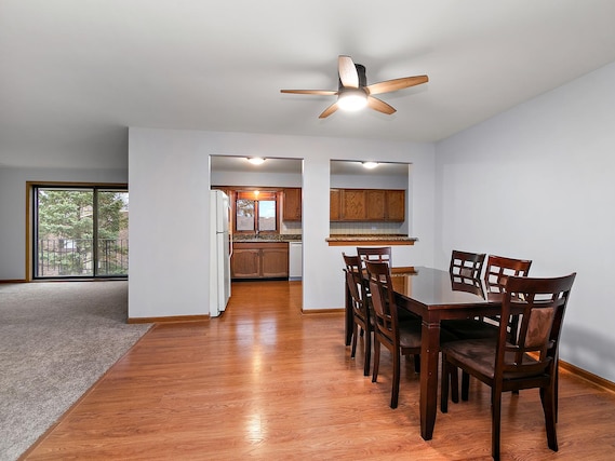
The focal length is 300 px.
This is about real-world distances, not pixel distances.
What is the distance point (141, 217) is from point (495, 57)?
3907 millimetres

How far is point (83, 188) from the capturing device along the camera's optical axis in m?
6.67

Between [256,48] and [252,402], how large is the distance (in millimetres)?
2431

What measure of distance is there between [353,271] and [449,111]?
2.06m

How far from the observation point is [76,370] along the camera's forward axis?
255 centimetres

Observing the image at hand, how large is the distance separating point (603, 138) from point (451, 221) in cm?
192

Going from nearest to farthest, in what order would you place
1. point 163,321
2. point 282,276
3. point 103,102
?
point 103,102, point 163,321, point 282,276

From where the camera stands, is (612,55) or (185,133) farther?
(185,133)

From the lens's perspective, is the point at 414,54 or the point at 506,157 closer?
the point at 414,54

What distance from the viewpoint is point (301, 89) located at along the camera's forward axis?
2.72m

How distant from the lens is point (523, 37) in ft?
6.36

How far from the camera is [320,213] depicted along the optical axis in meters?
4.17

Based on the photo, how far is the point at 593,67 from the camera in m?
2.29

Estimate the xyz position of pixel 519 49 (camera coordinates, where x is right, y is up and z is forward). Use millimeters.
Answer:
(1460, 1250, 2069)

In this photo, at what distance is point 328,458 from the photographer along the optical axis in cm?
157

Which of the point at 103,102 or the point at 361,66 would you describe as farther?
the point at 103,102

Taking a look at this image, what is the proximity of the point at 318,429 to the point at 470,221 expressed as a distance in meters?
3.02

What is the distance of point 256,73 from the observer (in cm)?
244

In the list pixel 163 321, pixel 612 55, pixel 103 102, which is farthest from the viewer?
pixel 163 321

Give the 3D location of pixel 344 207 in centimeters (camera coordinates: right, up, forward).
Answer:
(83, 51, 684)

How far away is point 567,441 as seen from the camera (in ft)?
5.54

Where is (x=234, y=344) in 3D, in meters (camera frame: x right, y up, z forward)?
(-0.74, -1.16, 3.08)

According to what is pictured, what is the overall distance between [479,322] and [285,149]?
2.99 metres
